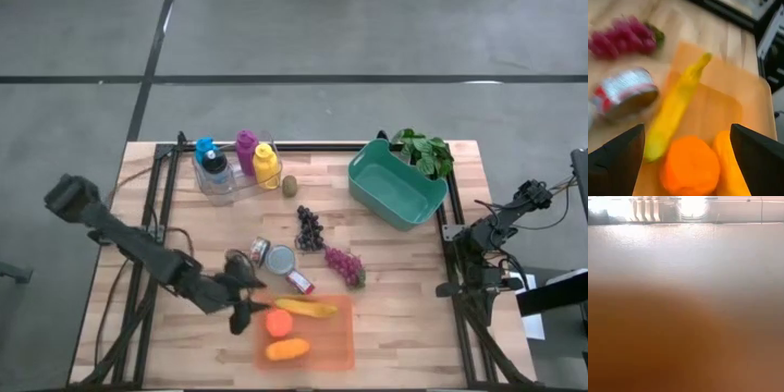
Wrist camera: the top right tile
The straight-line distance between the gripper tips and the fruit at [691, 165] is 11.2 cm.
